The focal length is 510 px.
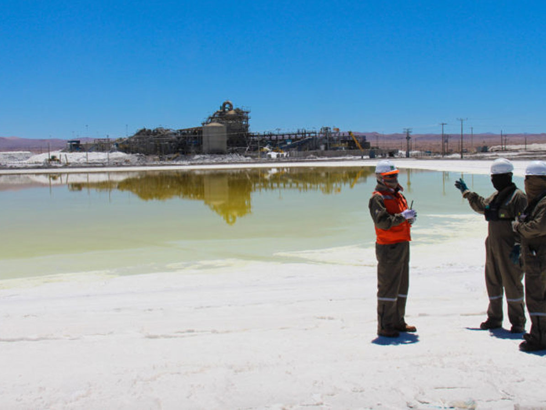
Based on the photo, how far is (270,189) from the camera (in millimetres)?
25345

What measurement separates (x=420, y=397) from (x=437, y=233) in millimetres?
7834

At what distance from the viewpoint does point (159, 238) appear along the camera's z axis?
1140 cm

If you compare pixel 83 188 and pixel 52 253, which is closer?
pixel 52 253

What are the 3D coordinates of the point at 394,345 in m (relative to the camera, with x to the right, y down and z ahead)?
(1.02, 1.17, 4.24)

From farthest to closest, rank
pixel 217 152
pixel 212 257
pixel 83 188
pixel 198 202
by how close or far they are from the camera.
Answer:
pixel 217 152 → pixel 83 188 → pixel 198 202 → pixel 212 257

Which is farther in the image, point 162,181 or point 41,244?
point 162,181

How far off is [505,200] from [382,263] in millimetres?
1176

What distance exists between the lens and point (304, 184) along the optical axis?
1119 inches

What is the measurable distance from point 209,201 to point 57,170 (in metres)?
42.8

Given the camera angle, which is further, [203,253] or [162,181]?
[162,181]

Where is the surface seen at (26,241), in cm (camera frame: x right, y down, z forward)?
(-553, 82, 1143)

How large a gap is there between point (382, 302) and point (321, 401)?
138 cm

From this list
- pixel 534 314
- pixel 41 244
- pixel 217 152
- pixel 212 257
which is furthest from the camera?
pixel 217 152

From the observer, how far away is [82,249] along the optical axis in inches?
404

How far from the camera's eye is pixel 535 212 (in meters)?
3.93

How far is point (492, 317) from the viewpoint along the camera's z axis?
4.51 meters

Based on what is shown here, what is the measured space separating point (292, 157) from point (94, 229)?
6096 centimetres

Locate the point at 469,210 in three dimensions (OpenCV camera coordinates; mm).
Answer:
(5594, 148, 14408)

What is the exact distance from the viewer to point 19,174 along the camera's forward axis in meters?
49.7

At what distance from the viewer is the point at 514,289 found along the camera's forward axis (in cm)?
440

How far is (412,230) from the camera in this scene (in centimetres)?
1107

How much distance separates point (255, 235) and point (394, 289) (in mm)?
7011
